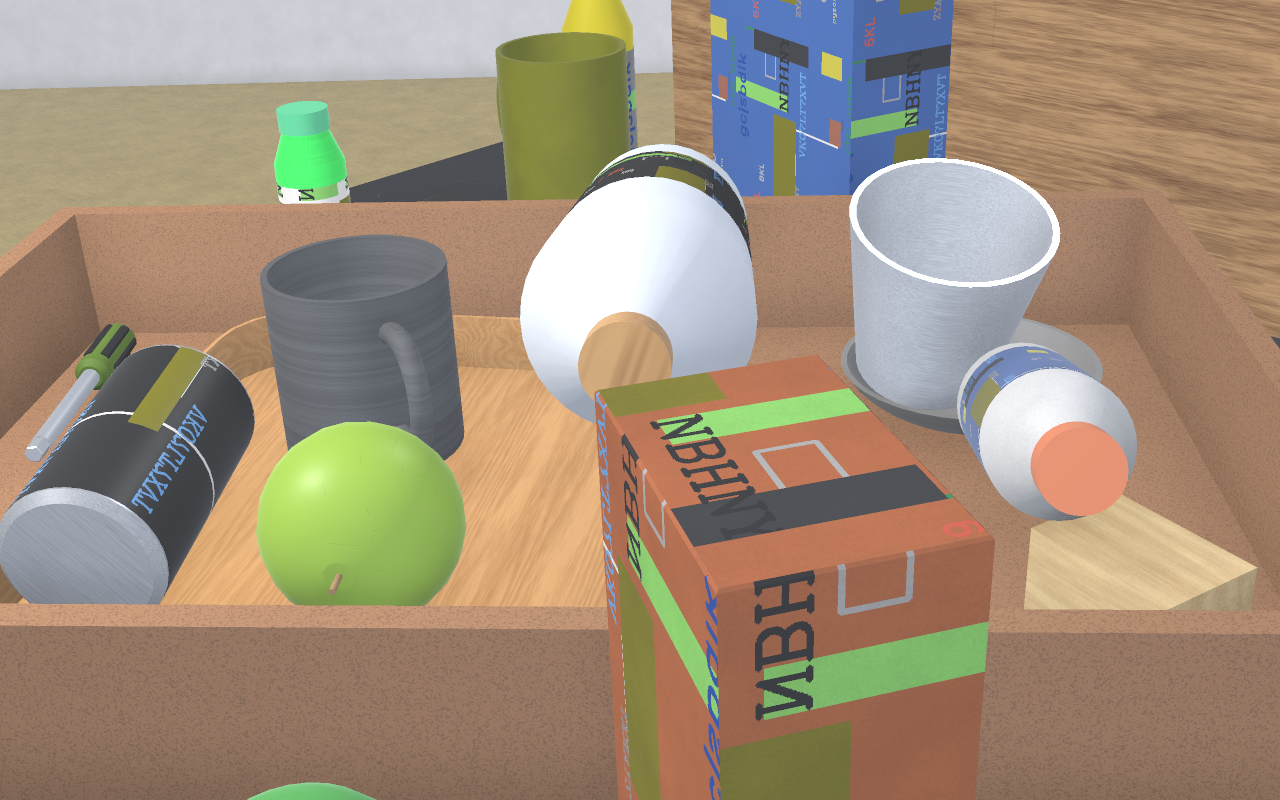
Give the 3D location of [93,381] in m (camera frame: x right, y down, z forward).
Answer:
(-0.282, -0.010, 0.773)

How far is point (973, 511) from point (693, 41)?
2.397 ft

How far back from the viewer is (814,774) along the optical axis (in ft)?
1.064

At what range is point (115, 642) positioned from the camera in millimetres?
469

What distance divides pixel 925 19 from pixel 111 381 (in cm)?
45.9

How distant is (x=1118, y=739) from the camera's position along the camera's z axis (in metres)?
0.460

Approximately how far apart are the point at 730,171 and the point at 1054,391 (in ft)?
1.437

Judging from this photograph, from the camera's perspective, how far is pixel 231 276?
83.6 centimetres

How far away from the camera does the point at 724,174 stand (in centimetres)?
75.3

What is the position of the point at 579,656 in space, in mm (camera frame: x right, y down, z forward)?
(-19, 79, 460)

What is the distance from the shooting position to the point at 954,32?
108.7cm

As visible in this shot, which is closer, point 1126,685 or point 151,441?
point 1126,685

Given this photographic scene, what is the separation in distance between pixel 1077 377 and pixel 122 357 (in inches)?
20.02

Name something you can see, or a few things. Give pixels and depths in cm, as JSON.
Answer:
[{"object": "can", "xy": [129, 482], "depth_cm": 56.7}]

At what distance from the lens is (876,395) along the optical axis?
696mm

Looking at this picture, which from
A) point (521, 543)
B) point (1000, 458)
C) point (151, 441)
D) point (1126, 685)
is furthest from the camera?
point (521, 543)

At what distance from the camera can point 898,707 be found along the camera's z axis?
0.323 m

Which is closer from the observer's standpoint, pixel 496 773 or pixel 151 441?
pixel 496 773
